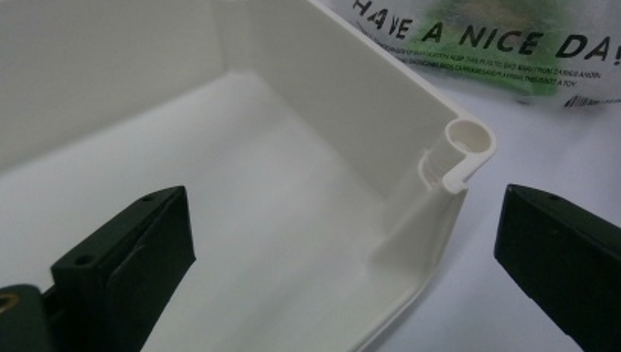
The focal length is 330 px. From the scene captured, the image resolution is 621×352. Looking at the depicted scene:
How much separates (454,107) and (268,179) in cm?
11.0

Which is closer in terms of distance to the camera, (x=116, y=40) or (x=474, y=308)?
(x=474, y=308)

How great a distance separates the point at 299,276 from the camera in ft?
0.545

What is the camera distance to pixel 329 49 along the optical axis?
0.166 meters

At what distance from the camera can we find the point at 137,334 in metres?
0.069

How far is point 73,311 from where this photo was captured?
59mm

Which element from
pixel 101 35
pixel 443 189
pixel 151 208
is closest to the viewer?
pixel 151 208

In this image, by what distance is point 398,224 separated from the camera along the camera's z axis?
6.30 inches

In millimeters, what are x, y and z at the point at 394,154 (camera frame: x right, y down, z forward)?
(42, -11, 164)

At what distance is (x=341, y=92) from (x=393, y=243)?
0.081m

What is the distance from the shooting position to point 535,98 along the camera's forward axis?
9.64 inches

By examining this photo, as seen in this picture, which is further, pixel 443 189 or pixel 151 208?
pixel 443 189

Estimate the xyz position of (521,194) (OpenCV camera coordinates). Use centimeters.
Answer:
(5.3, 0.5, 8.3)

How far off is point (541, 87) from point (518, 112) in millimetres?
26

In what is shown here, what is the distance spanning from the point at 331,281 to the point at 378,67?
0.104 metres

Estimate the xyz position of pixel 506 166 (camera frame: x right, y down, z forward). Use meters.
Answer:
(0.125, -0.006, 0.210)

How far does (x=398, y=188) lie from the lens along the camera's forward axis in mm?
170

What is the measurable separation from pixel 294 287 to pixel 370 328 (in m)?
0.041

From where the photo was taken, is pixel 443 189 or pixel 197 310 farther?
pixel 197 310

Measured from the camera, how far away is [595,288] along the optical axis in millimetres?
64

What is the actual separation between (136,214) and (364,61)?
11.6cm

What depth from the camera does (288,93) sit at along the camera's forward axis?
0.220 metres

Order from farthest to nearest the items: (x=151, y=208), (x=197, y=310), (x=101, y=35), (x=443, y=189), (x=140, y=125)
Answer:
(x=140, y=125), (x=101, y=35), (x=197, y=310), (x=443, y=189), (x=151, y=208)
